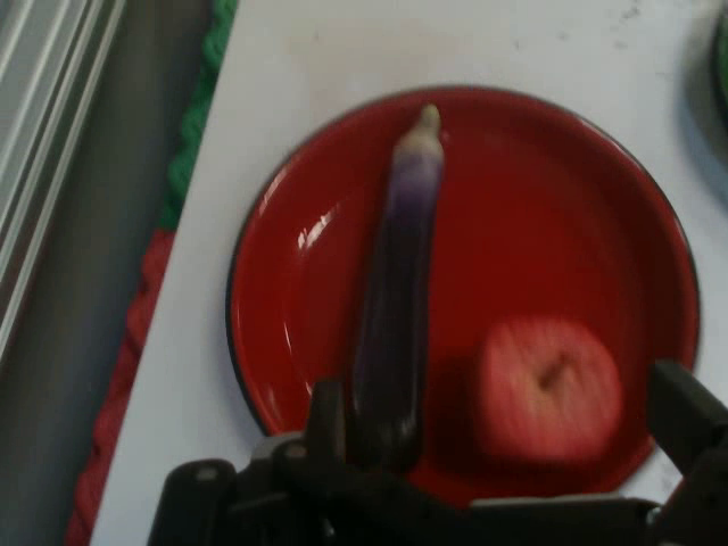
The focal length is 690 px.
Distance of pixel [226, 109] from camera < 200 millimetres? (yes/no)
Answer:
no
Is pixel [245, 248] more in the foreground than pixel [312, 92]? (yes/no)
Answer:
yes
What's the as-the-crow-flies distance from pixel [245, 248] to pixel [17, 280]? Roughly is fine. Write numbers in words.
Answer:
one hundred fifty-four millimetres
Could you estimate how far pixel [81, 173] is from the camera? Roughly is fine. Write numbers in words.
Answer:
four hundred eighty-two millimetres
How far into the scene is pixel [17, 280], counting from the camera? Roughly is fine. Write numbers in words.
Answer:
four hundred thirty-three millimetres
